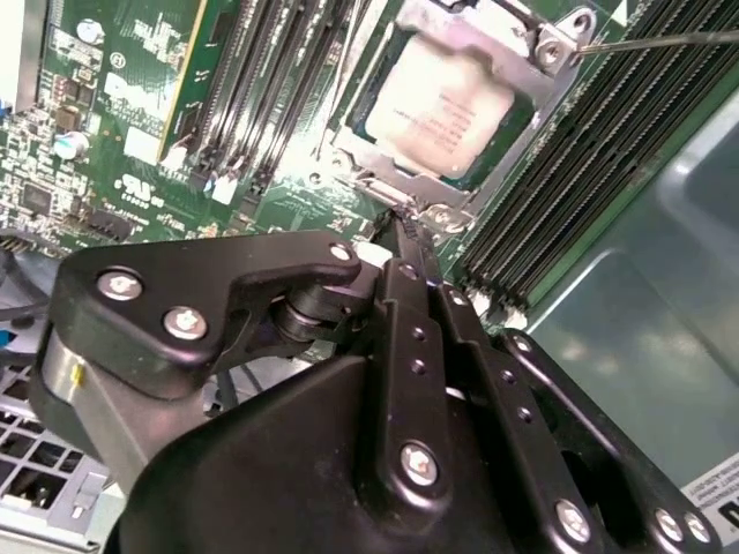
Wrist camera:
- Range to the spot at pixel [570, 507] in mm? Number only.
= 68
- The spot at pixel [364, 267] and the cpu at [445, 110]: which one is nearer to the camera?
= spot at pixel [364, 267]
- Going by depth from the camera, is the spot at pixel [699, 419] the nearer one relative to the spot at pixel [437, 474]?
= No
